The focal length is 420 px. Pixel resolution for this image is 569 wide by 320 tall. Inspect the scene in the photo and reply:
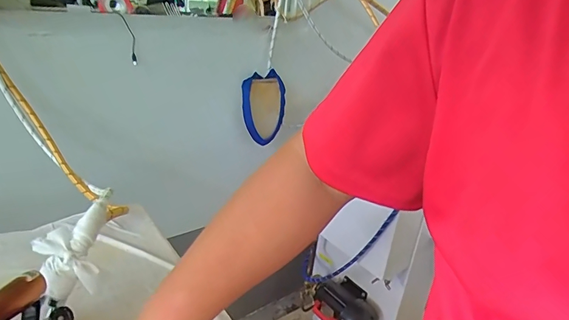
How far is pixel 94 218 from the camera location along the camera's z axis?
526 millimetres

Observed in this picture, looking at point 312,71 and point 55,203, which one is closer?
point 55,203

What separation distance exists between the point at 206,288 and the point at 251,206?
3.19 inches

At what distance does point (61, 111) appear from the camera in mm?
1063

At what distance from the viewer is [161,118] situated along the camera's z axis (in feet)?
4.153

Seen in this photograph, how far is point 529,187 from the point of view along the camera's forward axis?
0.211 meters

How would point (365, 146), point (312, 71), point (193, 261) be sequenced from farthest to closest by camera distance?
point (312, 71)
point (193, 261)
point (365, 146)

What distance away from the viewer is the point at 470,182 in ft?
0.804

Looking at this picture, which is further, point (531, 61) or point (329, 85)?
point (329, 85)

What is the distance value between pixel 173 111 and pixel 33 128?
19.80 inches

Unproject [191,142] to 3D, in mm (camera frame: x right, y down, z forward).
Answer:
(-323, -60, 1466)

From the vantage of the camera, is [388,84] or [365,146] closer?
[388,84]

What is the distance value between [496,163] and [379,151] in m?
0.110

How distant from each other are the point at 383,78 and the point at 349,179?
0.094 metres

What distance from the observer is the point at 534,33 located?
21.0cm

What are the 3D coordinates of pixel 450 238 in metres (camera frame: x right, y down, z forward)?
(0.109, 0.051, 0.276)

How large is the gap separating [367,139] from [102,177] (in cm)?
118.8

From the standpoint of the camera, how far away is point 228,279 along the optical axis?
381 millimetres

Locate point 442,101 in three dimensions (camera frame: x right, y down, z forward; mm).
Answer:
(98, -36, 261)

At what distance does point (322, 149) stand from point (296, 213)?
7.2cm

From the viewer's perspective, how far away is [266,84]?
4.146 feet

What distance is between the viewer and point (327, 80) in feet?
4.730

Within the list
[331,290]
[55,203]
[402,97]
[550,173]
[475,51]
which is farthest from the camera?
[331,290]
